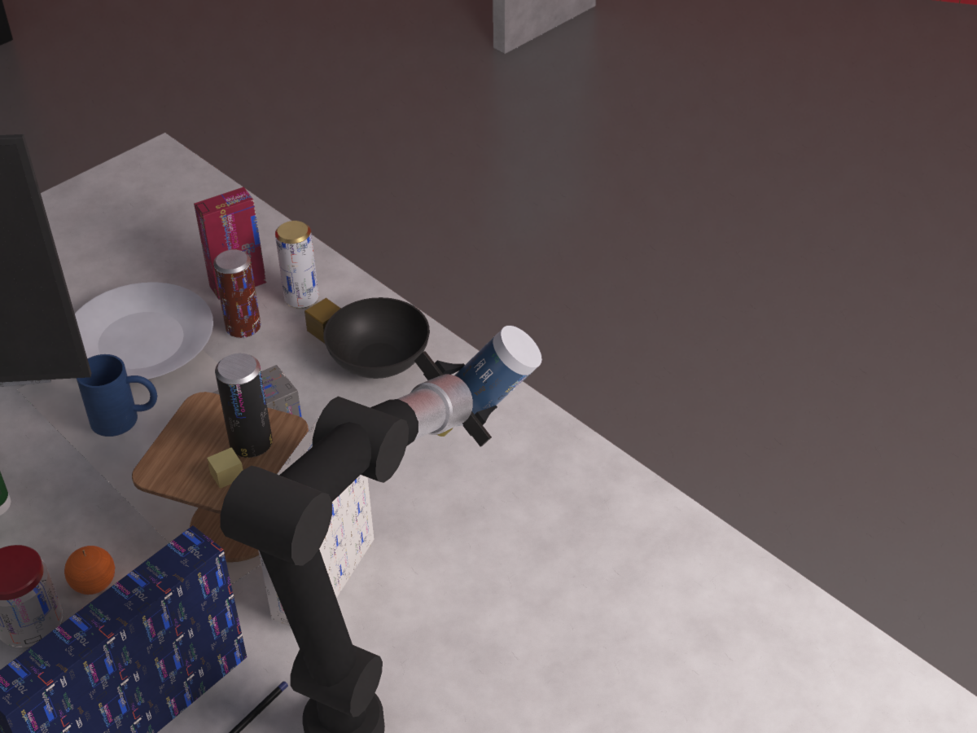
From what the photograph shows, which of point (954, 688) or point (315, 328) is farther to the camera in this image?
point (315, 328)

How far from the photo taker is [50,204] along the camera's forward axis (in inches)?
92.81

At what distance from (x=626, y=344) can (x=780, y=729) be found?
1570 millimetres

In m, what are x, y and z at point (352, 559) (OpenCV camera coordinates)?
(-0.172, 0.243, 1.775)

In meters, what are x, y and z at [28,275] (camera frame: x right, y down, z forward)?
(-0.567, -0.112, 1.741)

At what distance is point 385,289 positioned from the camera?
7.188ft

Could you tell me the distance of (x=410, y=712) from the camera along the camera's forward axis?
164.2 centimetres

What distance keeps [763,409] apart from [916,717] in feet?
4.532

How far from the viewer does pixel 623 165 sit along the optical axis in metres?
3.609

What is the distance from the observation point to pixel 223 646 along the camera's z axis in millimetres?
1648

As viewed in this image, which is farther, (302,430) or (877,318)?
(877,318)

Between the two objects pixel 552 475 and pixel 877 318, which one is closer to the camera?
pixel 552 475

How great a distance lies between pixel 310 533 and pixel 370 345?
836 mm

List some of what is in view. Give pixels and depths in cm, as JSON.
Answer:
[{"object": "plate", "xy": [146, 326], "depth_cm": 212.6}, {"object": "mug", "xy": [111, 396], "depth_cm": 191.9}]

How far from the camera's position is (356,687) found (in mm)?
1505

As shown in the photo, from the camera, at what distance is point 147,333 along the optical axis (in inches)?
83.28

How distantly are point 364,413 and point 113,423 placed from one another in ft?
2.071

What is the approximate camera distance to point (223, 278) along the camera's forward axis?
6.656 feet
